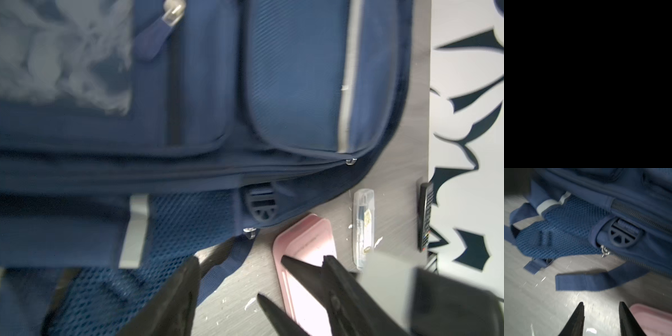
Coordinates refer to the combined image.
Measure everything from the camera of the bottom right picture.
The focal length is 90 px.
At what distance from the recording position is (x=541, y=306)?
0.586 ft

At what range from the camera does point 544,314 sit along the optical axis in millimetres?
174

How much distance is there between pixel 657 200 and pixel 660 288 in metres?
0.103

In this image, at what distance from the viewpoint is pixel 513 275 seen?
206mm

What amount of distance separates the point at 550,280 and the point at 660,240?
0.173 metres

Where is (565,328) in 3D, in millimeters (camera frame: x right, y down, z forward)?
(-15, 48, 66)

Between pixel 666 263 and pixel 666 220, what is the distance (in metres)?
0.036

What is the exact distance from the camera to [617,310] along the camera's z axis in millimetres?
131

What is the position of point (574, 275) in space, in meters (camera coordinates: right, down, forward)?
(-0.020, 0.036, 0.158)

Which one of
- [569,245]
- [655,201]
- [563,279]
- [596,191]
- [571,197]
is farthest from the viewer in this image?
[563,279]

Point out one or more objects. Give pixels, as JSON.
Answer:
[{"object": "zip puller", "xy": [605, 252]}]

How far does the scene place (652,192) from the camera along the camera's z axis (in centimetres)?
8.1

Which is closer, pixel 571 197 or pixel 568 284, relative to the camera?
pixel 571 197

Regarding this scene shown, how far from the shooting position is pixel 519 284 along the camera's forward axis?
19.9cm

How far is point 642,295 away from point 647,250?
0.245ft

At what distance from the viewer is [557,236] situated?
148mm

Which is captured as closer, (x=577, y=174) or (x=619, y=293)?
(x=577, y=174)

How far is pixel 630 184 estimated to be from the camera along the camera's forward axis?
0.291 feet
